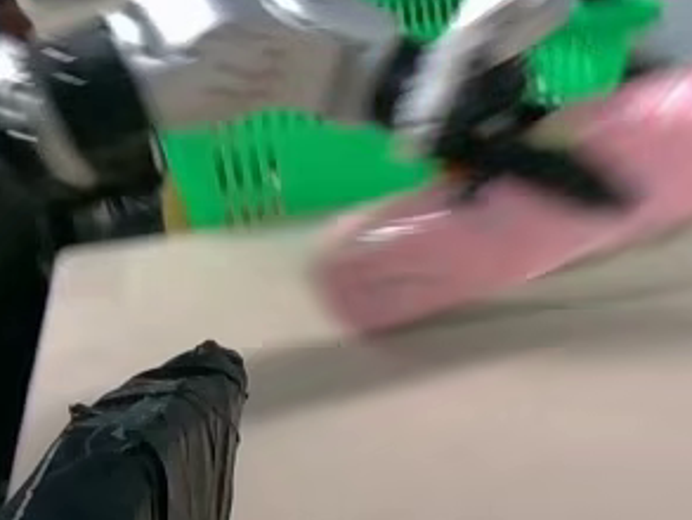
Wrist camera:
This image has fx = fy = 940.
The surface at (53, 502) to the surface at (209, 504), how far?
22 mm

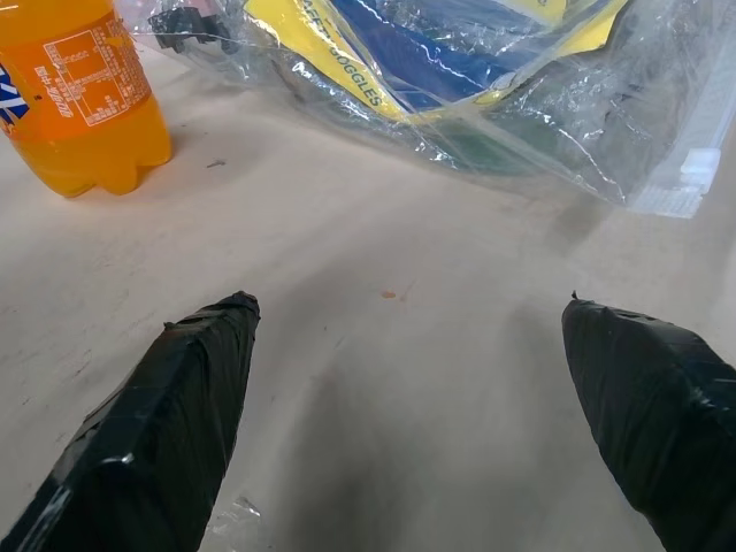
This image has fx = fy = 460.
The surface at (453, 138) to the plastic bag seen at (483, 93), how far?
21 mm

